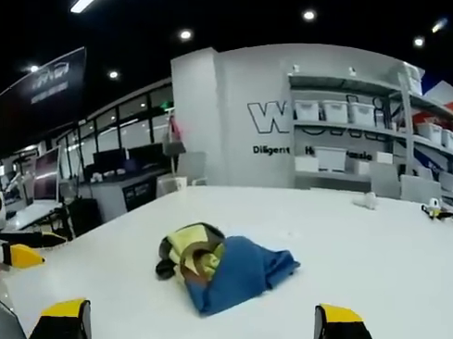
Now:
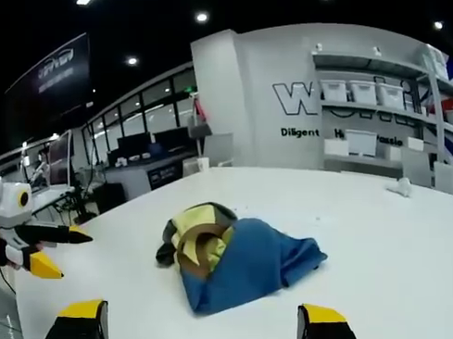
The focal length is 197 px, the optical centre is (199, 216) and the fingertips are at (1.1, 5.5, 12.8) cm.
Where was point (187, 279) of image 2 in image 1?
[191, 286]
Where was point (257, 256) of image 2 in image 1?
[245, 266]
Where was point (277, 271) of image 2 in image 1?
[262, 278]
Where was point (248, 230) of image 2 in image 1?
[236, 246]
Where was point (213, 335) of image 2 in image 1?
[213, 334]
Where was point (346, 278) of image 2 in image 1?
[317, 280]
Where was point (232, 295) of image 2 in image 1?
[227, 298]
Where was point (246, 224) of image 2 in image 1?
[234, 241]
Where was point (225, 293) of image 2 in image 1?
[222, 296]
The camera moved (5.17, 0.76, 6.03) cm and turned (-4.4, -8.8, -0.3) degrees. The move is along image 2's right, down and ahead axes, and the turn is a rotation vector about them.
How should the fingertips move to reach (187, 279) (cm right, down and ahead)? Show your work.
Match in image 1: (191, 286)
Lens distortion: small
With the camera's turn undone = (191, 286) rotated by (4.4, 8.8, 0.3) degrees = (221, 270)
Disparity in x = 221 - 187 = 34 px
Pixels from centre = 221 - 199 = 22 px
Depth = (focal length × move right - pixels from centre × move ahead) / disparity = (197 × 5.17 - 22 × 6.03) / 34 = (1018.49 - 132.66) / 34 = 885.83 / 34 = 26.1 cm
Right of the camera ≈ -1.6 cm
Down from the camera ≈ 8.6 cm
Offset = (right, down, depth) - fingertips = (-1.6, 8.6, 26.1) - (1.1, 5.5, 12.8) = (-2.7, 3.1, 13.3) cm
Would the fingertips close on that exact spot? no
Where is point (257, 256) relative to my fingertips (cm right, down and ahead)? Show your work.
Match in image 1: (245, 266)
Lens distortion: small
With the camera's turn undone = (245, 266) rotated by (4.4, 8.8, 0.3) degrees = (277, 253)
Disparity in x = 277 - 257 = 20 px
Pixels from centre = 277 - 199 = 78 px
Depth = (focal length × move right - pixels from centre × move ahead) / disparity = (197 × 5.17 - 78 × 6.03) / 20 = (1018.49 - 470.34) / 20 = 548.15 / 20 = 27.4 cm
Right of the camera ≈ 8.5 cm
Down from the camera ≈ 5.8 cm
Offset = (right, down, depth) - fingertips = (8.5, 5.8, 27.4) - (1.1, 5.5, 12.8) = (7.4, 0.3, 14.6) cm
Would the fingertips close on that exact spot? no
